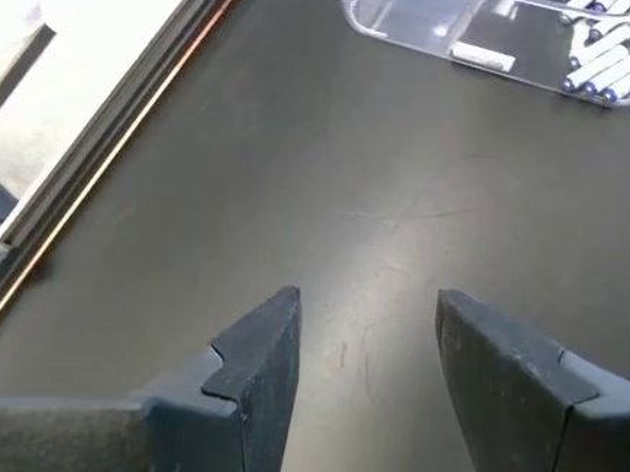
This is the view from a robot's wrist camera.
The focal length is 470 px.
- From where this photo was taken, how far away is the point at [604, 243]?
- About 282 millimeters from the camera.
- What distance is the point at [587, 340] from the camera at?
- Roughly 271 millimeters.
- How far does the point at [186, 77] sit from the point at [493, 365]?
- roughly 376 millimeters
